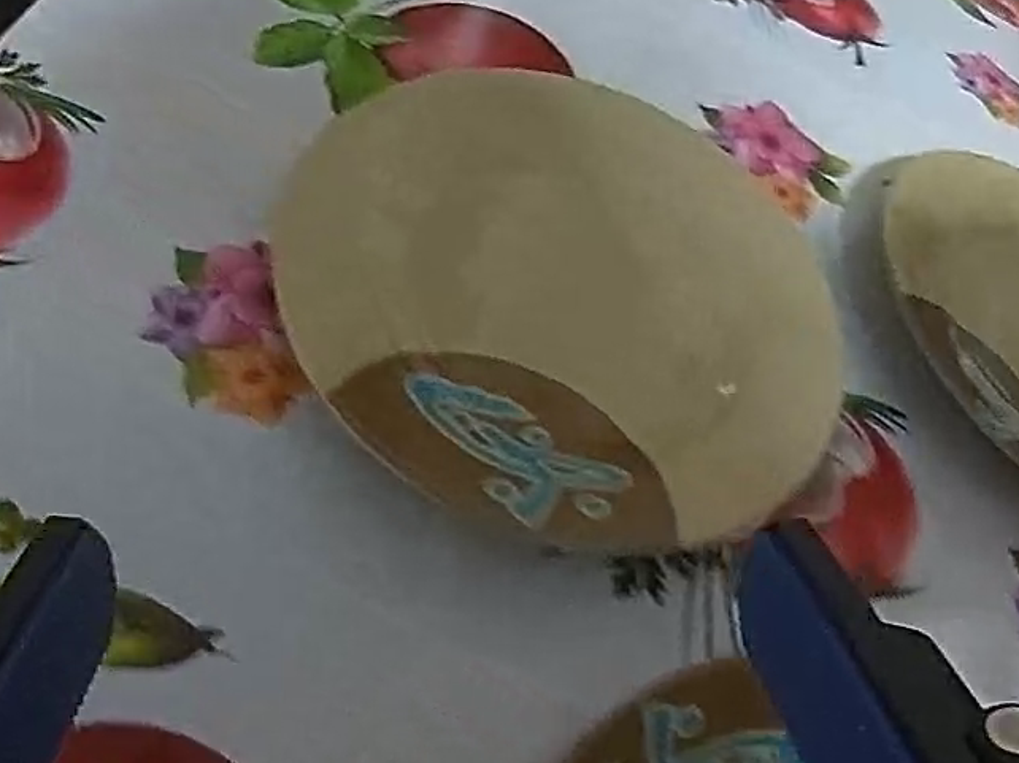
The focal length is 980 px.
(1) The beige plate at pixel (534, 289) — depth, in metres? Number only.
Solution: 0.248
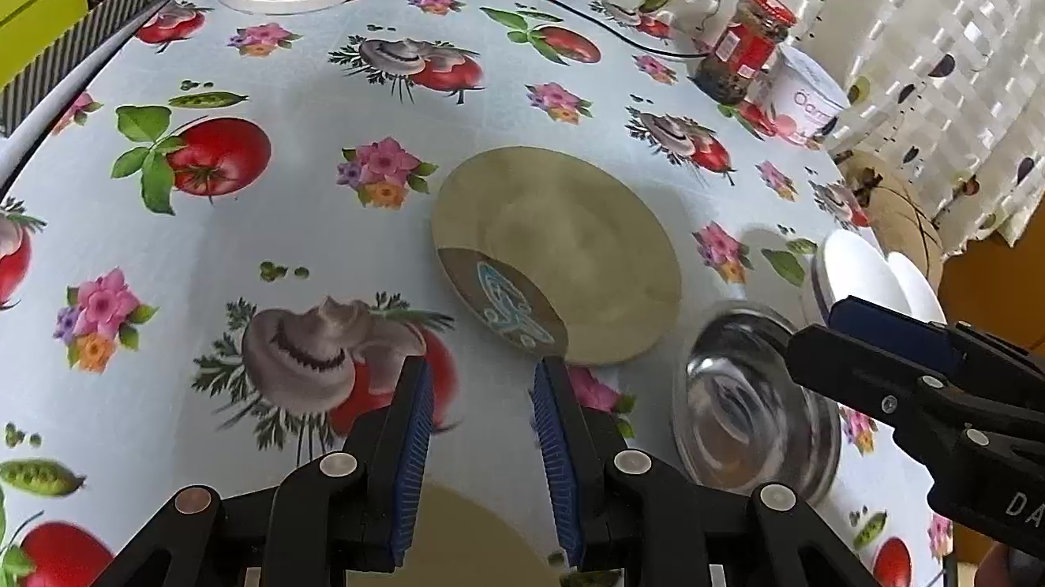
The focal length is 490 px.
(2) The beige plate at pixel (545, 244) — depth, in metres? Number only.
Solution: 0.275
